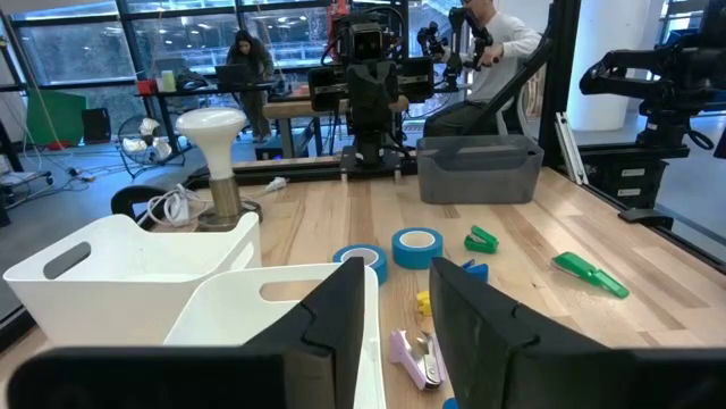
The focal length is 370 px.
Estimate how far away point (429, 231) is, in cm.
46.1
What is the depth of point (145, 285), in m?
0.289
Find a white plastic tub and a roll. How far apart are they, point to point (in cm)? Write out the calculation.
White plastic tub: pixel (104, 288), depth ≈ 29.5 cm
Roll: pixel (416, 244), depth ≈ 44.6 cm
Offset across the image ≈ 27.4 cm
Depth offset = 44.6 − 29.5 = 15.1 cm
Distance = √(offset across the image² + depth offset²) = √(27.4² + 15.1²) = 31.3 cm
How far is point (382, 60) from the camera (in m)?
0.556
